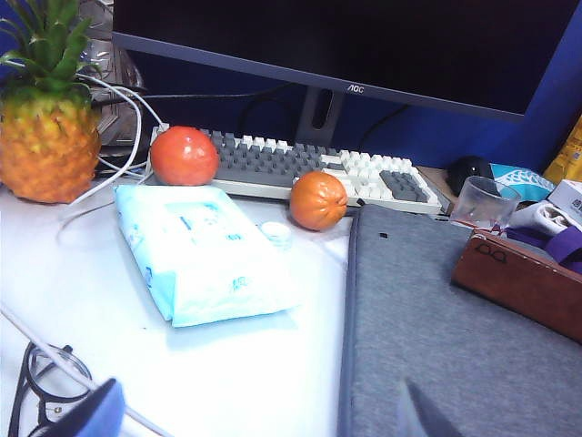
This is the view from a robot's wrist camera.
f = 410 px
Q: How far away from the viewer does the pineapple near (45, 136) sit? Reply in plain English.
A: Relative to the camera, the pineapple near (45, 136) sits at a depth of 40.9 cm.
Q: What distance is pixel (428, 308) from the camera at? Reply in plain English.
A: The image puts pixel (428, 308) at a depth of 40.4 cm.
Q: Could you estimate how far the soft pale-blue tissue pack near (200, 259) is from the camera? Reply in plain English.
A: The camera's distance to the soft pale-blue tissue pack near (200, 259) comes out to 35.8 cm.
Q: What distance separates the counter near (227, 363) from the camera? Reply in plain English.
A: The distance from the camera to the counter near (227, 363) is 32.1 cm.
